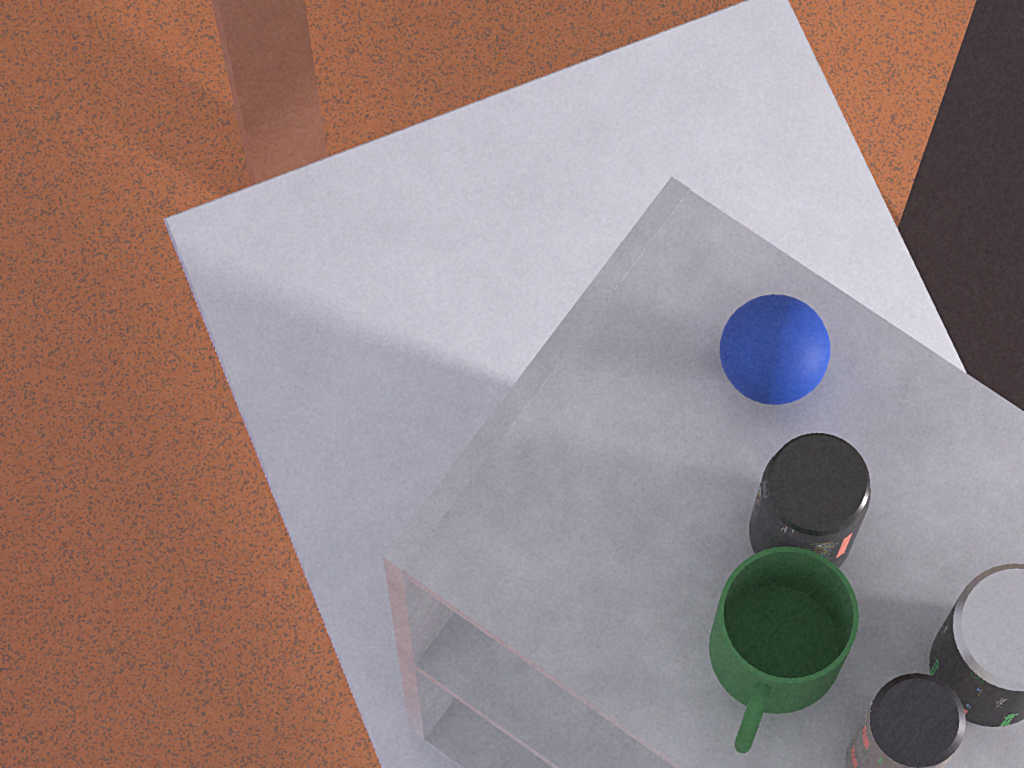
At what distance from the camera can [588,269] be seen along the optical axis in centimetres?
246.5

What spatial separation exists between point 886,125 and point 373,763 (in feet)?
3.04

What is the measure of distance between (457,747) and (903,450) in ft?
1.97

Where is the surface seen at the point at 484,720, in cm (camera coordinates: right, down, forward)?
(-2.1, 26.0, 233.3)

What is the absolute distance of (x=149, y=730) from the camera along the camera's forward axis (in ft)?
10.51

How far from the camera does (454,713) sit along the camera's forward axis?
2.33 meters

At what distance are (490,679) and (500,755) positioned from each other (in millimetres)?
262

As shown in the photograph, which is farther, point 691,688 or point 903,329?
point 903,329

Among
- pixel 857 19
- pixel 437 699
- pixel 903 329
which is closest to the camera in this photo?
pixel 437 699

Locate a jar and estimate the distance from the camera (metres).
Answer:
[812,497], 1.723 metres

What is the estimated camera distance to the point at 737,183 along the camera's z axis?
8.164ft

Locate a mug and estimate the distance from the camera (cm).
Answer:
[781, 633], 181.3 cm

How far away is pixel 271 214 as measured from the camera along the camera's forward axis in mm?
2479

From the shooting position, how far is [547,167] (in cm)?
249.3

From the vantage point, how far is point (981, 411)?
1861 millimetres

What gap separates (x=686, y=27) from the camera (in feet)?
8.31

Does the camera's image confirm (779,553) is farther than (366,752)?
No

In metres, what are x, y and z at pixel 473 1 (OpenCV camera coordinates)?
(-0.044, -0.439, 3.464)

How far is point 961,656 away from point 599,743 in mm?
416
